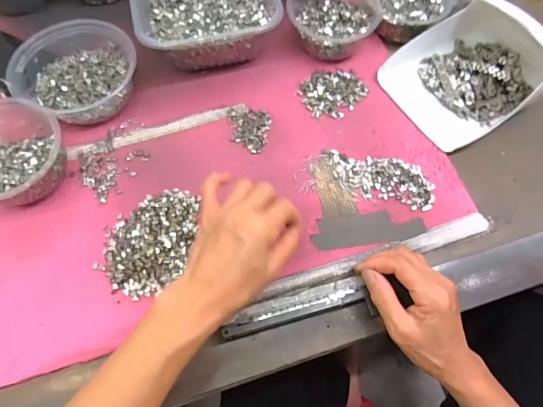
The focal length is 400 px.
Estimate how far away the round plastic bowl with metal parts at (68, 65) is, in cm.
47.1
